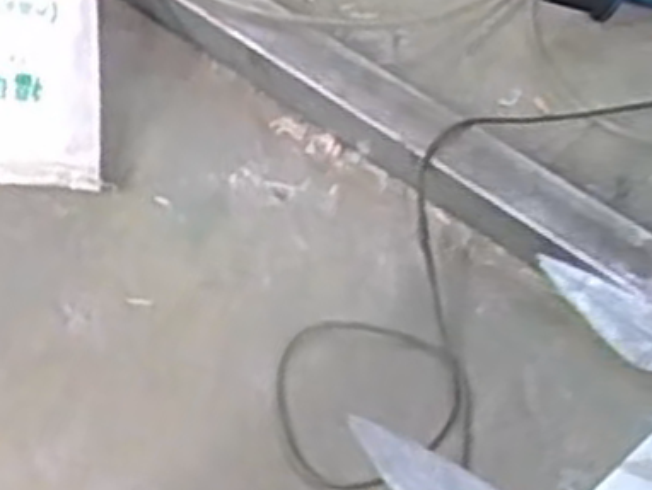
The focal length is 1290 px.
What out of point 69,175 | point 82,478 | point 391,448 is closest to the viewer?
point 391,448

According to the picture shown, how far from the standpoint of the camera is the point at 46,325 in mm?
1354

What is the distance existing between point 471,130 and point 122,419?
0.48 m

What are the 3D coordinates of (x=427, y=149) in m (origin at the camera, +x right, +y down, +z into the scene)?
(0.107, -0.101, 1.373)

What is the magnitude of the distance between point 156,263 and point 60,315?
0.12 m

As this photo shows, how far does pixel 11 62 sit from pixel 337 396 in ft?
1.71

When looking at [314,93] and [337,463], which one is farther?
[314,93]

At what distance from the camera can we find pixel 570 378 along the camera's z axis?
131.9cm

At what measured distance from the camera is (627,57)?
4.957ft

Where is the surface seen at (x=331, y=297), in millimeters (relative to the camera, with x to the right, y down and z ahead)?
(6, 55, 1341)

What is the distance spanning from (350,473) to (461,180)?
1.101 ft

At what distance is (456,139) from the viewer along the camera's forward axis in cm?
137.0

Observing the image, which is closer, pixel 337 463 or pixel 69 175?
pixel 337 463

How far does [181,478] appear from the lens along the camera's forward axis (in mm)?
1247

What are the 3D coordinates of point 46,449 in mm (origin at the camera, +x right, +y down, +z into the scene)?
(-279, 205, 1269)

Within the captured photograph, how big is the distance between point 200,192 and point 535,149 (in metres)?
0.38

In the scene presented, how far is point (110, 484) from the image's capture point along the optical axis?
4.056 ft

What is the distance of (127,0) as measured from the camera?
1.52m

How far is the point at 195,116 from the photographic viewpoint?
4.864ft

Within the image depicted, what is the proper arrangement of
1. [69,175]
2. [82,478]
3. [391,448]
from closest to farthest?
[391,448]
[82,478]
[69,175]

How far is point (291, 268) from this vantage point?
137.6cm

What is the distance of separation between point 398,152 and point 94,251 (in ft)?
1.15

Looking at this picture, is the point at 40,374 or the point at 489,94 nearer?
the point at 40,374
